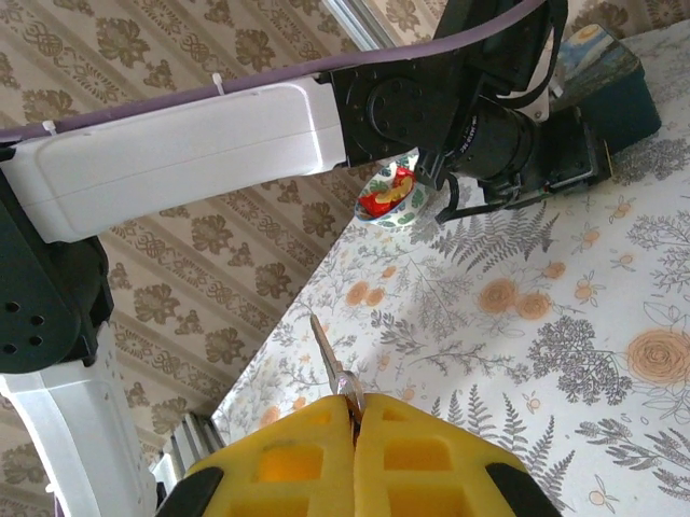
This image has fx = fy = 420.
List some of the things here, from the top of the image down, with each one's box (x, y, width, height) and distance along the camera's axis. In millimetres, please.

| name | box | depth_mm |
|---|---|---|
| dark green box | [551, 25, 110, 129] | 377 |
| patterned bowl | [355, 151, 74, 77] | 553 |
| red and yellow candy | [359, 166, 56, 52] | 587 |

